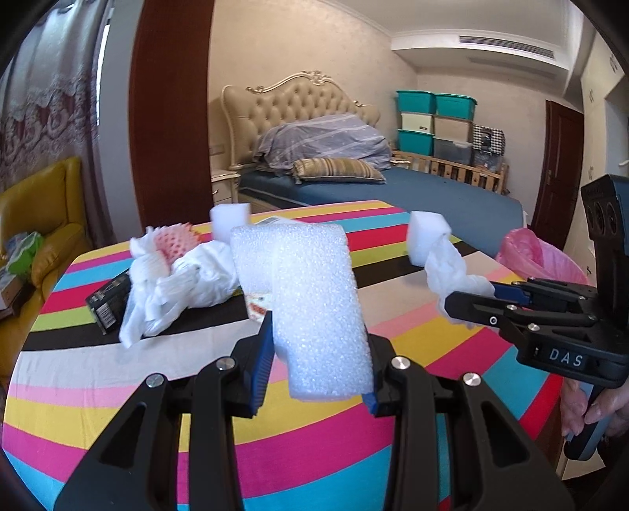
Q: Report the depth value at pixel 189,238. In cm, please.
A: Around 27.8 centimeters.
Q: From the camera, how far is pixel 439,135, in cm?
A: 278.8 centimeters, roughly.
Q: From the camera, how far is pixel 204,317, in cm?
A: Pixel 204,317 sits about 24.8 centimeters away.
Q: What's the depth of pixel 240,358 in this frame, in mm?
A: 81 millimeters or so.
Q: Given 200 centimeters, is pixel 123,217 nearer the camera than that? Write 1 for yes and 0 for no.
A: 1
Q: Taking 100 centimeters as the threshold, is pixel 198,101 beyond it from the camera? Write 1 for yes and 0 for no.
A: 0
